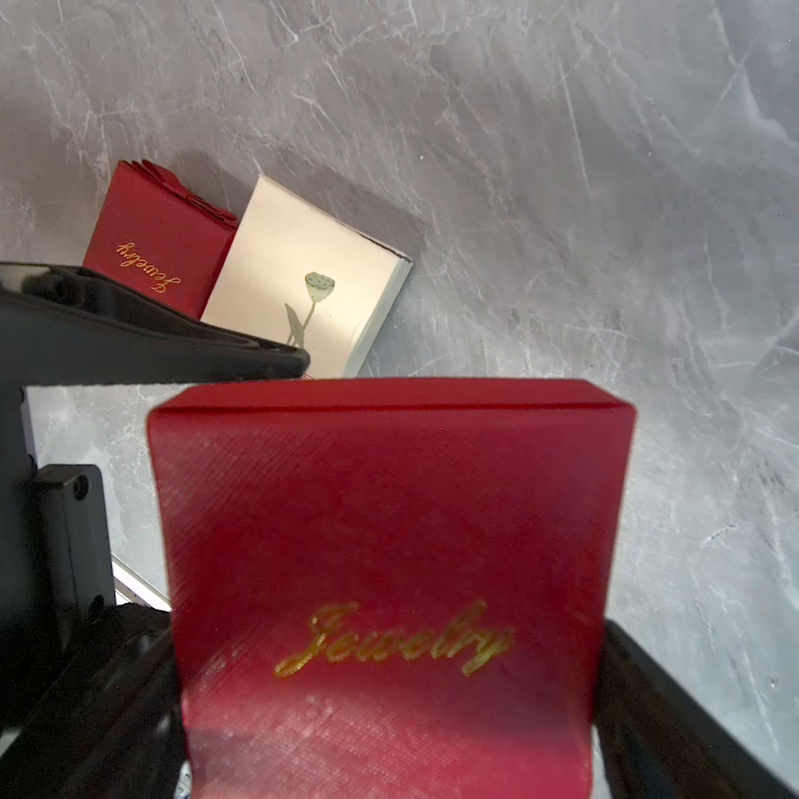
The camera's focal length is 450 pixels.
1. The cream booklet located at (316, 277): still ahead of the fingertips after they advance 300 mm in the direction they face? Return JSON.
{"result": false}
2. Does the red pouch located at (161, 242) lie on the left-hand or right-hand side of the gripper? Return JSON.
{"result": "left"}
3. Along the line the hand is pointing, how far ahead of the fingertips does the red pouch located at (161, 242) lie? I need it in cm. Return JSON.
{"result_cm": 19.6}
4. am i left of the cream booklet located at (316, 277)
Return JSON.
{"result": false}
